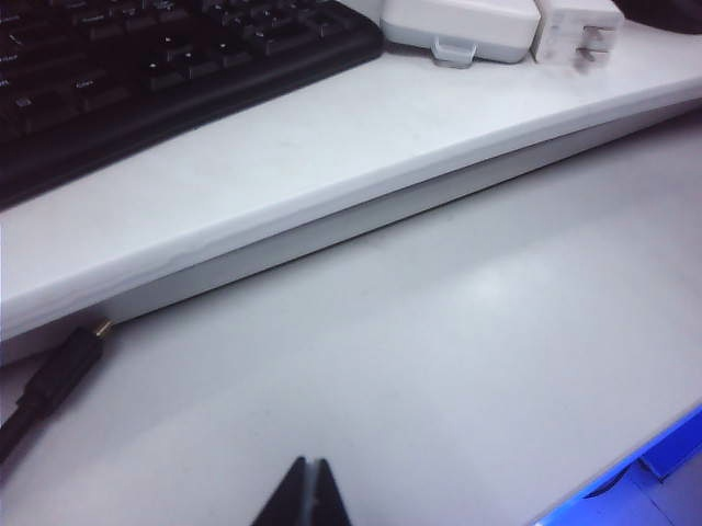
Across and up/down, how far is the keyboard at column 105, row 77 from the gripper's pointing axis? left by 10.4 cm, up by 4.5 cm
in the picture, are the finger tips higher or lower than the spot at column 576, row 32 lower
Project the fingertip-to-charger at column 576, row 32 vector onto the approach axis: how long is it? ~24.3 cm
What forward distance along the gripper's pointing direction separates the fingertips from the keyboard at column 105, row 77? ~16.6 cm
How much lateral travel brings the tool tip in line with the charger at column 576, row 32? right by 12.7 cm
